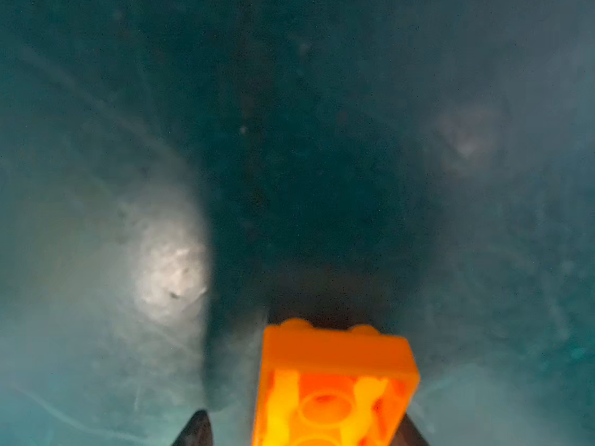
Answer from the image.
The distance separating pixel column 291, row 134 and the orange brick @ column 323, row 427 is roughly 2.3 inches.
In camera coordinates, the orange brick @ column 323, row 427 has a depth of 3.1 inches.
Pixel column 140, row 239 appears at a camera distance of 2.9 inches.
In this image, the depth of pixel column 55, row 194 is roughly 2.7 inches.
